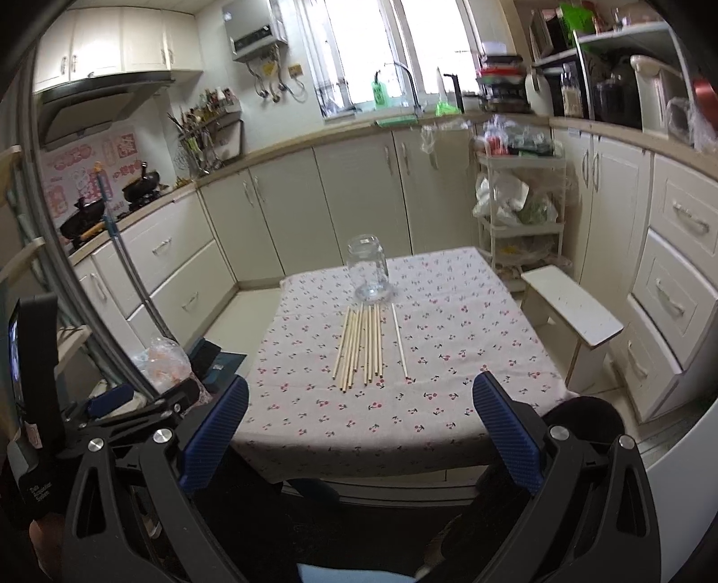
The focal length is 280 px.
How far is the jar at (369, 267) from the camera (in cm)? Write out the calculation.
Actual span ≈ 8.0 cm
Edges: (349, 272), (386, 264)
Apparent span = sqrt((386 - 349)^2 + (272 - 264)^2) = 38 px
Depth = focal length * actual span / apparent span = 280 * 8.0 / 38 = 58.9 cm
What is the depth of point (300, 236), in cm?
142.6
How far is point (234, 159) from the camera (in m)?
1.592
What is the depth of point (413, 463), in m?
0.324
